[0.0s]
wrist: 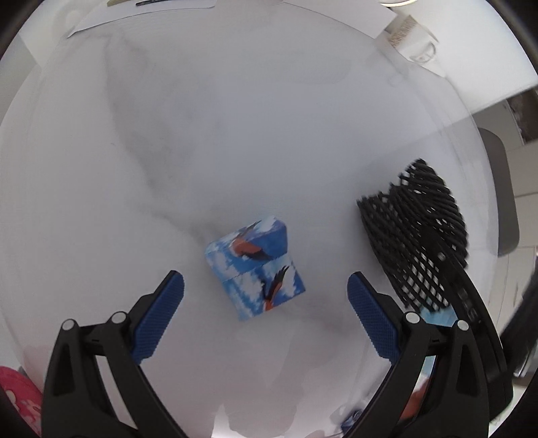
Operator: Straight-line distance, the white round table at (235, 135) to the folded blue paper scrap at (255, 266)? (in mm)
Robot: Straight line: 109 mm.
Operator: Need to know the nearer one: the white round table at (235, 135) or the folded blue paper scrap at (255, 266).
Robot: The folded blue paper scrap is nearer the lens.
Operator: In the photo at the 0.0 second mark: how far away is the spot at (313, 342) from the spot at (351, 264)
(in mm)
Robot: Around 82 mm.
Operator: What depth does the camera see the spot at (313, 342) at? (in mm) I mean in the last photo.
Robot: I'd say 164 mm.
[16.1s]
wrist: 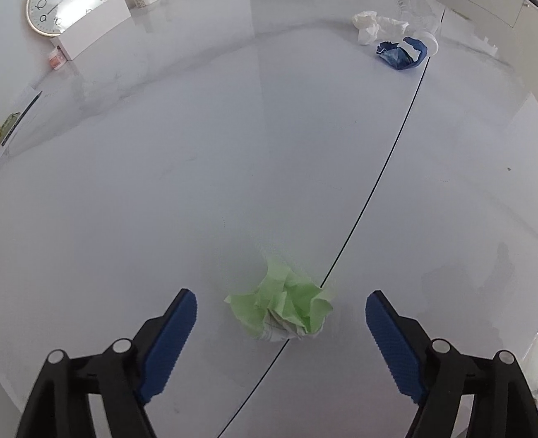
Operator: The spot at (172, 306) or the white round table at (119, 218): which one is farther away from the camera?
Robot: The white round table at (119, 218) is the more distant one.
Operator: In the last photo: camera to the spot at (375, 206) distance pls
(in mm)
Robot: Depth: 163 mm.
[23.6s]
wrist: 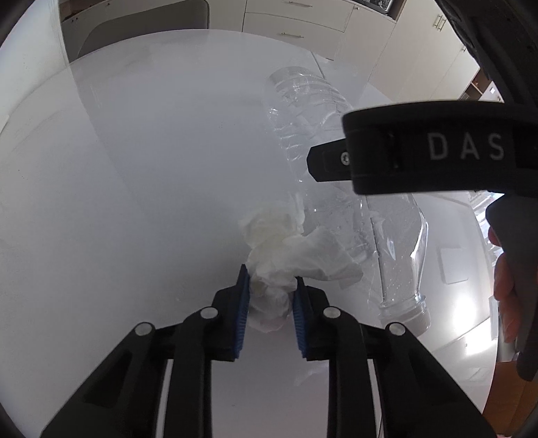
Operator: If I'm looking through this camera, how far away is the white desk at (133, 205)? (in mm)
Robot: About 132 mm from the camera.
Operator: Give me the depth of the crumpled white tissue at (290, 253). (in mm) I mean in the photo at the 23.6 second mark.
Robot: 108 mm, roughly.
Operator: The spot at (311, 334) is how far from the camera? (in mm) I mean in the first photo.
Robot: Maybe 164 mm.
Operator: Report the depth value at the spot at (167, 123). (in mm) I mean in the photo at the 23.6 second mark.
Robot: I'd say 173 mm.
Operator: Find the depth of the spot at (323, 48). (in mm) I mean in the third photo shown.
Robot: The camera is 1312 mm from the spot at (323, 48).
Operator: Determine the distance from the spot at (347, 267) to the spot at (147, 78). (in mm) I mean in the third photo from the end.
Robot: Approximately 273 mm.
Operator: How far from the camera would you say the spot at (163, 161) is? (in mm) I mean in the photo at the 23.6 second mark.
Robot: It's 152 mm away.
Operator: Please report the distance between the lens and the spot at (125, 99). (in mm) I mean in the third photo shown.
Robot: The camera is 187 mm from the spot at (125, 99).
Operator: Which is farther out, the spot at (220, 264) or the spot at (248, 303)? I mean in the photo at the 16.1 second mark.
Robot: The spot at (220, 264) is deeper.
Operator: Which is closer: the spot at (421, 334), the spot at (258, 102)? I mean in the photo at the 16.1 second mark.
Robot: the spot at (421, 334)
